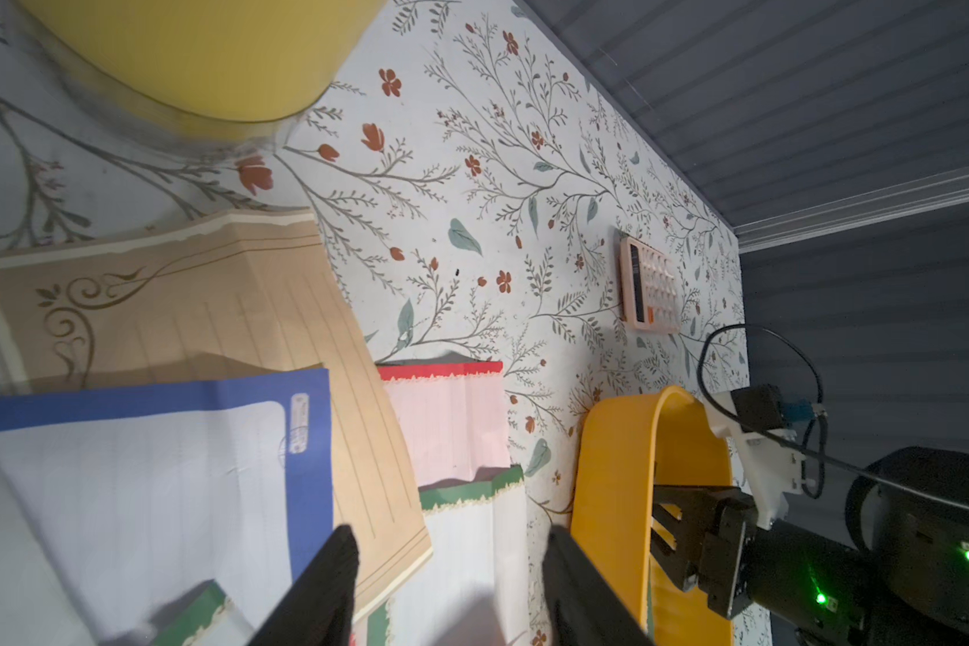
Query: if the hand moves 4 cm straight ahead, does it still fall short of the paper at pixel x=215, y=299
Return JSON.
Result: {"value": true}
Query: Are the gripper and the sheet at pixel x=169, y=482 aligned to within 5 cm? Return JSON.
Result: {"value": false}
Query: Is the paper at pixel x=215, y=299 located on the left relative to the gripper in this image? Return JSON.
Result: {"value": true}
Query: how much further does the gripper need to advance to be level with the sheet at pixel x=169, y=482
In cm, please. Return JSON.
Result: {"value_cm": 3.8}
